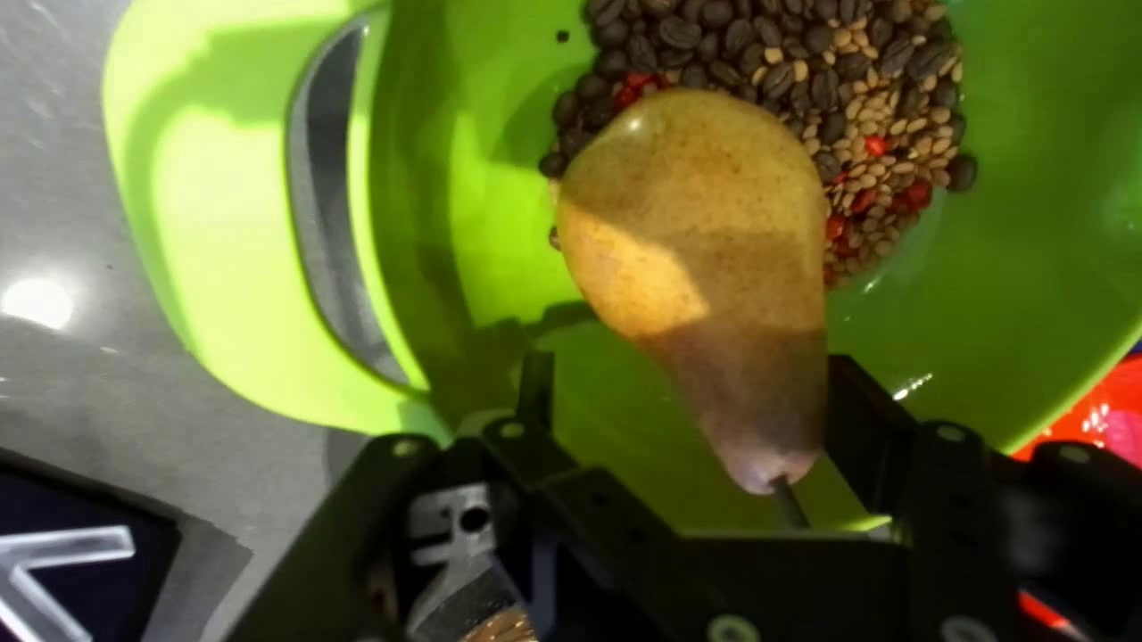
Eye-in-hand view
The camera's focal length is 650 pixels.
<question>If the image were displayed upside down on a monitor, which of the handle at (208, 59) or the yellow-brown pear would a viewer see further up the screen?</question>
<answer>The yellow-brown pear</answer>
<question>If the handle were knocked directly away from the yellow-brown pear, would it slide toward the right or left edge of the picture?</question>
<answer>Left</answer>
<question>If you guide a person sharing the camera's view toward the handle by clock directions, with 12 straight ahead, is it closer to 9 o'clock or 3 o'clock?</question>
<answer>9 o'clock</answer>
